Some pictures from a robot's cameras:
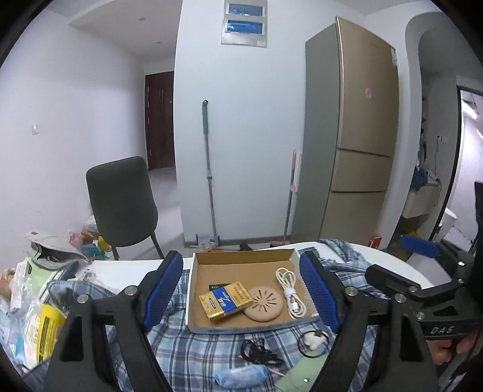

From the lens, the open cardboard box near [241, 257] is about 41.8 cm away.
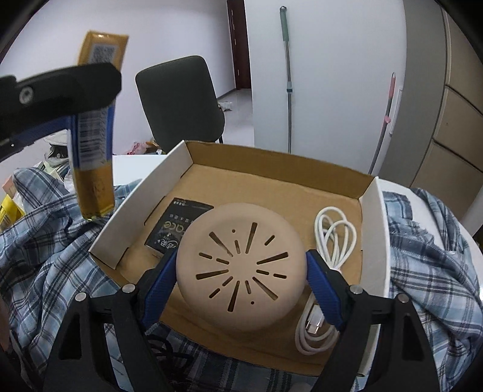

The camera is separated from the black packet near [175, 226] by 16.4 cm.
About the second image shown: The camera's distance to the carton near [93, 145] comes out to 5.5 cm.
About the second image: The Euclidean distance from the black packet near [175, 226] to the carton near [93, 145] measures 11.8 cm.
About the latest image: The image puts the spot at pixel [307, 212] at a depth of 18.4 cm.
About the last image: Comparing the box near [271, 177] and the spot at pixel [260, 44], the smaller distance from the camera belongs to the box near [271, 177].
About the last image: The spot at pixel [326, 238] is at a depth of 14.4 cm.
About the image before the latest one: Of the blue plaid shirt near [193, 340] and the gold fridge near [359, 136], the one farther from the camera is the gold fridge.
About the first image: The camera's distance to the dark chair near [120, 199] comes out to 84.1 cm.
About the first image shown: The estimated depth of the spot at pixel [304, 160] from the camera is 130.8 cm.
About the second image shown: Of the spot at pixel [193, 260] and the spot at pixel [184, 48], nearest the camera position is the spot at pixel [193, 260].
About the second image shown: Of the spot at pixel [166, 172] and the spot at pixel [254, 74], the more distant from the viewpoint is the spot at pixel [254, 74].
